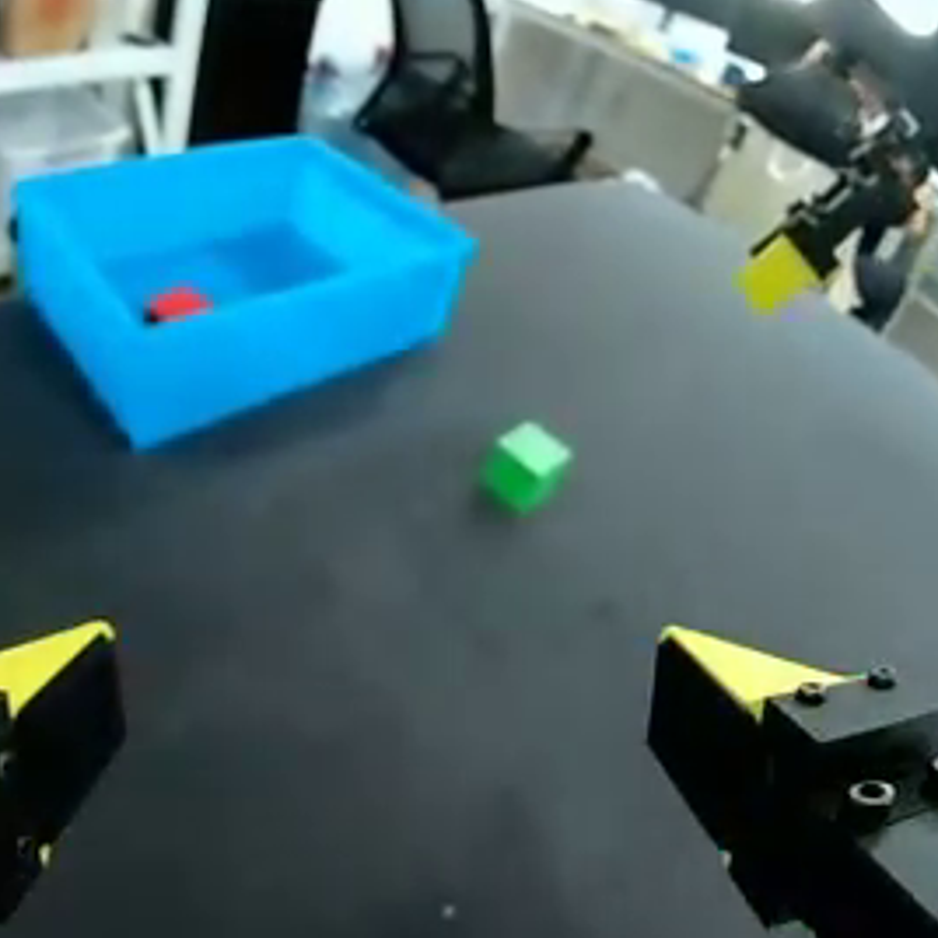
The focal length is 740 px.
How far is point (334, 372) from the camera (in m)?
0.418
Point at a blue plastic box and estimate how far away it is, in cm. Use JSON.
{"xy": [194, 218], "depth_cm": 47.7}
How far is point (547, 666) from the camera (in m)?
0.296
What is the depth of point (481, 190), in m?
1.662
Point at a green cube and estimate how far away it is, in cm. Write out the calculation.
Position in the image: (530, 456)
Edges: (500, 503), (549, 430)
Span in the image = sqrt((549 - 500)**2 + (503 - 430)**2) = 88 px
Real span ~ 4.5 cm
Distance from the camera = focal length * real span / span in the image = 740 * 4.5 / 88 = 37.8 cm
